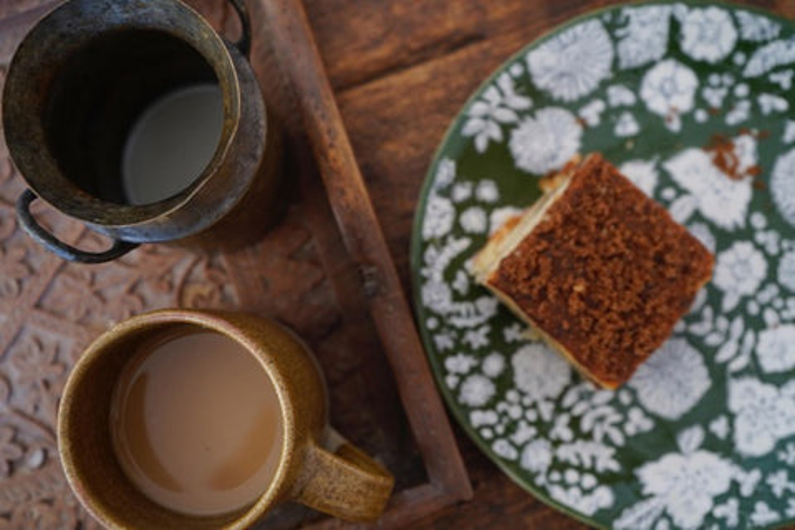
viewer distance to the tea located at x=196, y=423: 33 cm
viewer distance to the slice of crumb cake located at x=597, y=270: 34 cm
required jaw opening for the tea located at x=196, y=423: 7 cm
the slice of crumb cake located at x=597, y=270 breadth: 7 cm
the slice of crumb cake located at x=597, y=270 distance from the tea located at x=196, y=423: 16 cm
